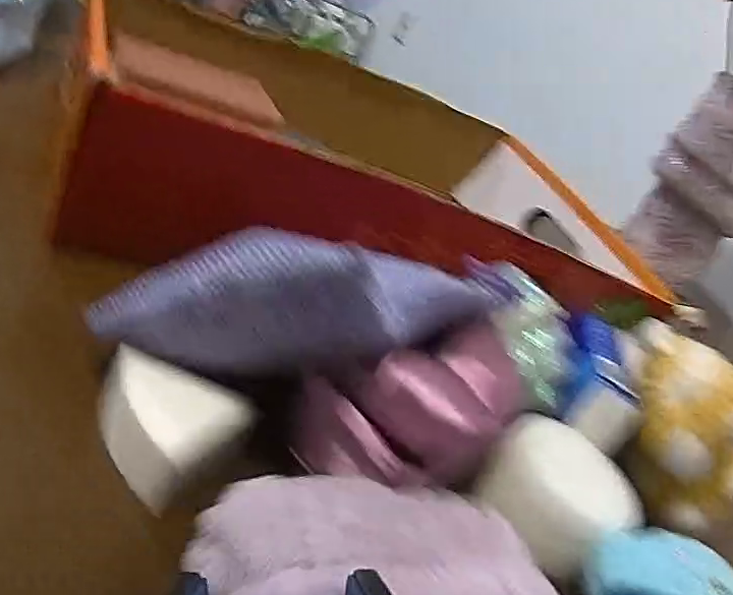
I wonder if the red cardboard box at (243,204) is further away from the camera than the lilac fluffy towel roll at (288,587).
Yep
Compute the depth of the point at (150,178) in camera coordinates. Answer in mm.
267 mm
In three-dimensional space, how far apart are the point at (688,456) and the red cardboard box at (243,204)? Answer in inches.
7.8 in
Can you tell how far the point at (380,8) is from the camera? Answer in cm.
210.4 cm
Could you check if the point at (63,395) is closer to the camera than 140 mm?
Nope
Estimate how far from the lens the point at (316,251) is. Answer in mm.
189 mm
